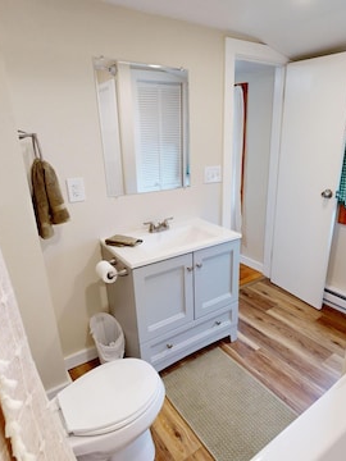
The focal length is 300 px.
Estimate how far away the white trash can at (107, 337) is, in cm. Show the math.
Edge pixels: (99, 312), (115, 360)
Actual span ≈ 31.3 cm
Span in the image = √((115 - 99)² + (360 - 312)²) = 51 px
Depth = focal length × actual span / span in the image = 300 × 31.3 / 51 = 184.1 cm
